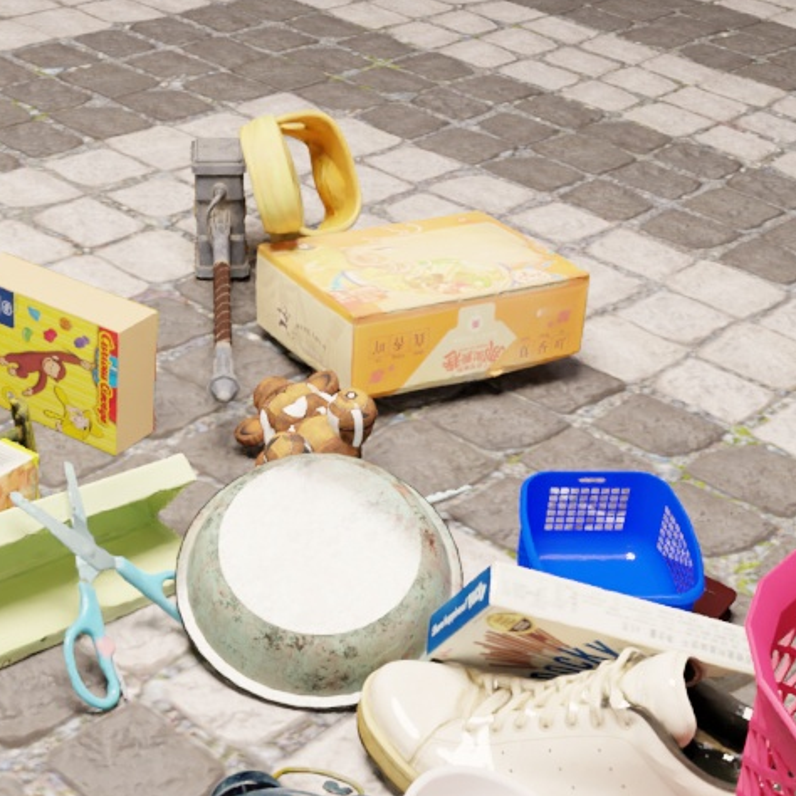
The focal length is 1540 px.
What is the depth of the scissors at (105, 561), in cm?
81.8
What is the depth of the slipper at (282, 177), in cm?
116.2
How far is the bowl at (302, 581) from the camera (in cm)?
82.6
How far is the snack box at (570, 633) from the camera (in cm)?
77.9
